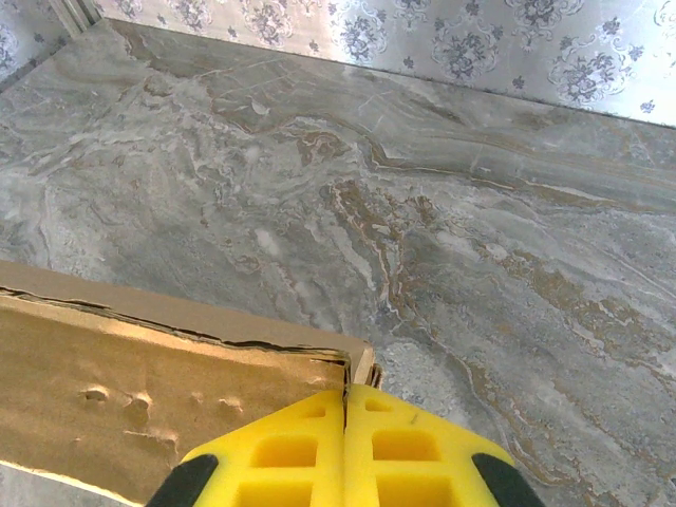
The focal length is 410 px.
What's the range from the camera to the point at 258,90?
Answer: The point at 258,90 lies at roughly 46.8 cm from the camera.
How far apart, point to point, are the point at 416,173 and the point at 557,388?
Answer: The real-world distance between the point at 416,173 and the point at 557,388 is approximately 20.8 cm.
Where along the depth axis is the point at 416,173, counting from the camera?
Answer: The distance from the camera to the point at 416,173 is 37.7 cm.
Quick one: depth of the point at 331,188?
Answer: The point at 331,188 has a depth from the camera of 37.7 cm.
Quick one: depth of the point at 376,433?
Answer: The range from the camera to the point at 376,433 is 7.1 cm.
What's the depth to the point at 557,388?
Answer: From the look of it, the point at 557,388 is 26.6 cm from the camera.
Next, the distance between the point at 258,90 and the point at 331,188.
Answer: A string stretched from the point at 258,90 to the point at 331,188 would measure 17.7 cm.
